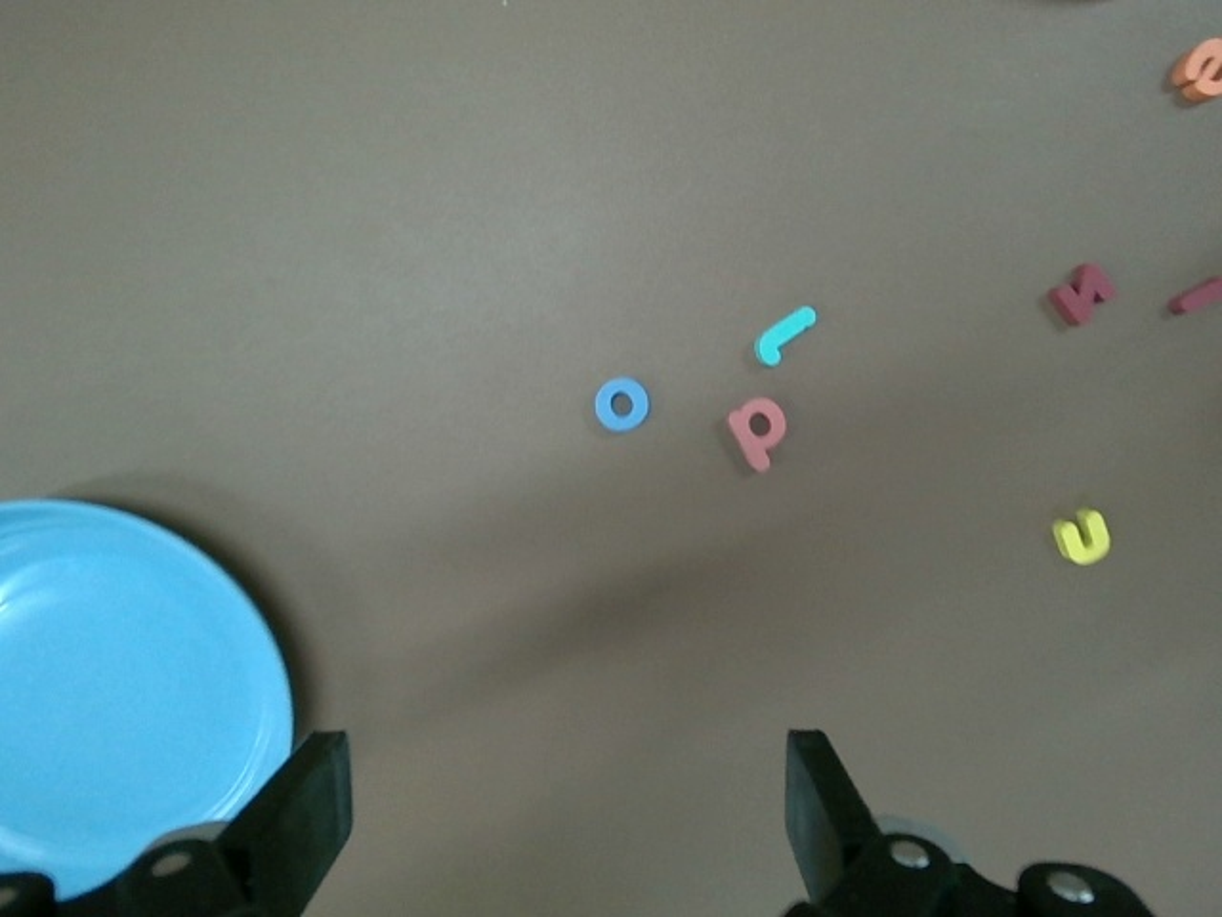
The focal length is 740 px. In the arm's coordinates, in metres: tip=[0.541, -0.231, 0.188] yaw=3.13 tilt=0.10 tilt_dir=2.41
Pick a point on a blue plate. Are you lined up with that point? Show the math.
Blue plate: pixel (146, 702)
Where the gripper would land: (564, 535)
Gap right in the image ≈ -0.196 m
Gap up in the image ≈ -0.068 m
Image right, in the arm's axes = (cos(yaw), sin(yaw)) = (cos(3.13), sin(3.13)) = (-1.000, 0.012)
Image up, in the arm's axes = (-sin(yaw), cos(yaw)) = (-0.012, -1.000)
Move = gap right × image right + gap up × image up = -0.196 × (-1.000, 0.012) + (-0.068) × (-0.012, -1.000) = (0.197, 0.066) m
New position = tip + move = (0.541, -0.231) + (0.197, 0.066) = (0.738, -0.165) m
Length of the move = √(0.197² + 0.066²) = 0.208 m
Lined up (within 0.02 m)? 0.208 ≥ 0.02, so no
